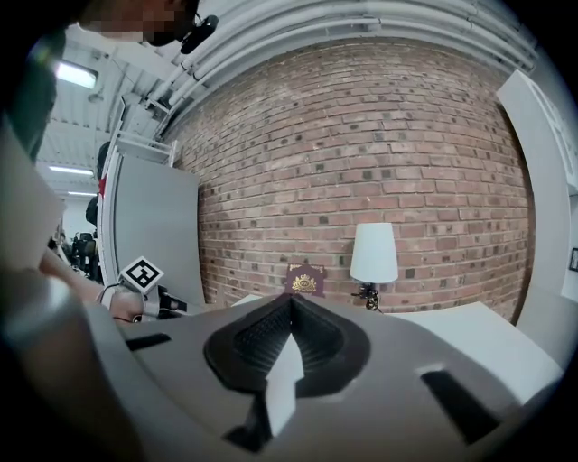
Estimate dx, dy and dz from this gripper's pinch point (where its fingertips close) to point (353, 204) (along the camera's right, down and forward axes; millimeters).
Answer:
(262, -148, 413)

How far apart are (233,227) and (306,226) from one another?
0.434 meters

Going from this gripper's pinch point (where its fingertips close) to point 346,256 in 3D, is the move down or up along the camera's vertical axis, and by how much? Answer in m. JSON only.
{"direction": "down", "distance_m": 0.066}

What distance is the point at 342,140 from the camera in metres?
0.524

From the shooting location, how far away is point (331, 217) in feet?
1.821

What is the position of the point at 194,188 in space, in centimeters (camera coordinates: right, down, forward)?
(-63.1, -26.2, 77.3)

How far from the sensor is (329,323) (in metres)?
0.065

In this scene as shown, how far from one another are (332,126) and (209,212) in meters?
0.882

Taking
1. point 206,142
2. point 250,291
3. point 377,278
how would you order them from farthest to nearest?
point 206,142 > point 250,291 > point 377,278

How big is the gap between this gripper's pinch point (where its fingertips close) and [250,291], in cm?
72.6

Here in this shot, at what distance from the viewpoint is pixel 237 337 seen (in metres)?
0.052

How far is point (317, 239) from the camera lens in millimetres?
579

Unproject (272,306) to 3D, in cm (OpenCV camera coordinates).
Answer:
(-1.2, 5.3, 8.4)

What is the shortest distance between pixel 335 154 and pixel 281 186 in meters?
0.287

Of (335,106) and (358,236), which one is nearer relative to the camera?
(358,236)

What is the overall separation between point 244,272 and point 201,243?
1.422 feet

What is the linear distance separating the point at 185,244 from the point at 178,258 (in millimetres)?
98

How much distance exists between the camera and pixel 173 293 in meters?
0.602

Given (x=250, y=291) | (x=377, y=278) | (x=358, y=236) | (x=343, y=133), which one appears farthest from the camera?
(x=250, y=291)

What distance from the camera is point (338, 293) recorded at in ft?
1.784

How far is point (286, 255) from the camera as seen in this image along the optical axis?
63.5 centimetres

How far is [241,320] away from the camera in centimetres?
6.4

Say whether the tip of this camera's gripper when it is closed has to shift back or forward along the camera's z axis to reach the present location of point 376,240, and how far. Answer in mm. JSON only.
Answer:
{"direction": "forward", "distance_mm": 255}

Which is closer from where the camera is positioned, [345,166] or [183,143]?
[345,166]

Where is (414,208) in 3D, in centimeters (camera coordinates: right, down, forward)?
(48.5, -7.5, 42.6)

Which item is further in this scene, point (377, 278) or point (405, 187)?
point (405, 187)

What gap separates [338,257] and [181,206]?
905 millimetres
